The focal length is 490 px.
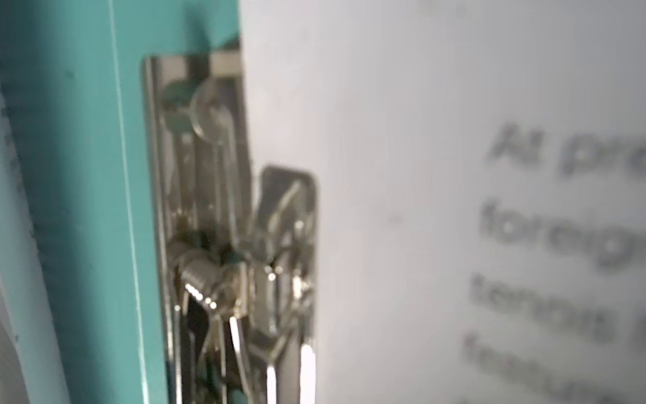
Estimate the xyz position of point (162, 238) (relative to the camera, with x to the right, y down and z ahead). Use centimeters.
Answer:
(-2.4, 0.5, 7.2)

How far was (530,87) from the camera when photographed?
44 mm

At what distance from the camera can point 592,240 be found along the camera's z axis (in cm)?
4.4

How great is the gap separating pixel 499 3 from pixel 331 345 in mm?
36

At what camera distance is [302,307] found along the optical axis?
6.2cm

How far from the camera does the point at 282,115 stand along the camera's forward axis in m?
0.054

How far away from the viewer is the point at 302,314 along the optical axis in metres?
0.062

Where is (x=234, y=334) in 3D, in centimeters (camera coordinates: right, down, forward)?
(-1.3, 1.9, 7.2)

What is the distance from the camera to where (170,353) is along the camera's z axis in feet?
0.251

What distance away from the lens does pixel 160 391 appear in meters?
0.095

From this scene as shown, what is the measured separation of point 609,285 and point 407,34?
0.024 meters

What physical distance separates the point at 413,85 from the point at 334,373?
3.2 cm

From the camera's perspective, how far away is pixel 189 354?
7.6 cm

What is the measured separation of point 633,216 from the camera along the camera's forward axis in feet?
0.141

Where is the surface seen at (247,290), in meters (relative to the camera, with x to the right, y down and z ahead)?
(-0.011, 0.012, 0.068)
